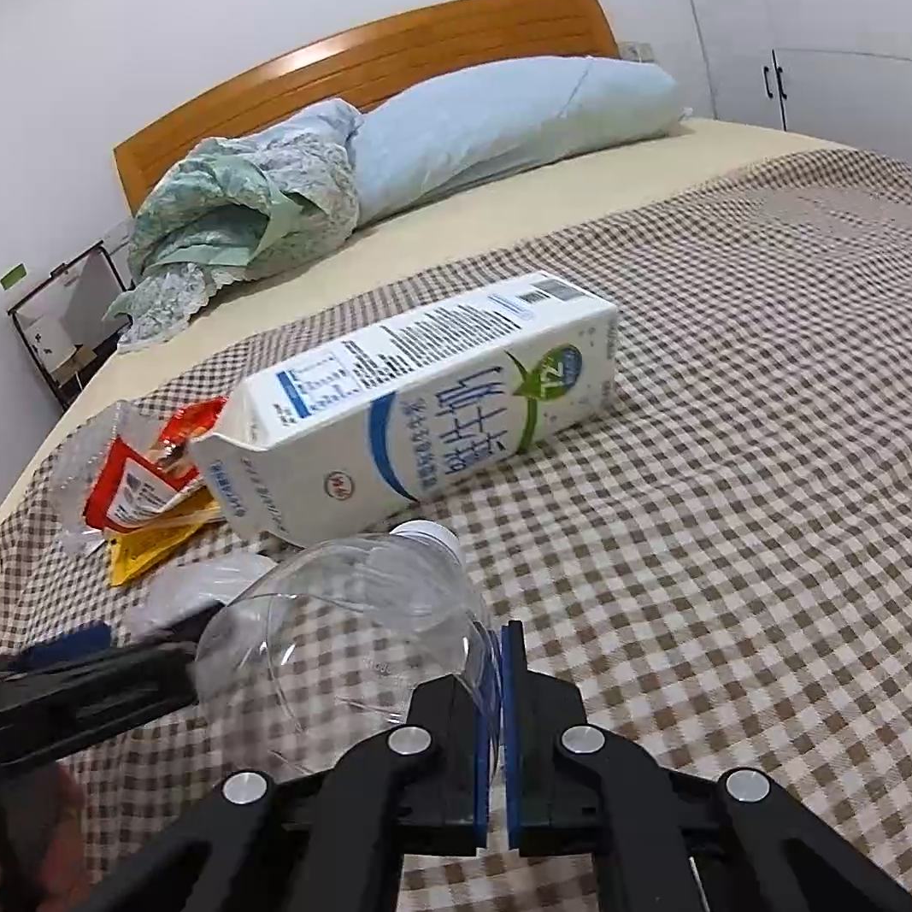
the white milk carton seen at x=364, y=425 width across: 3.7 inches
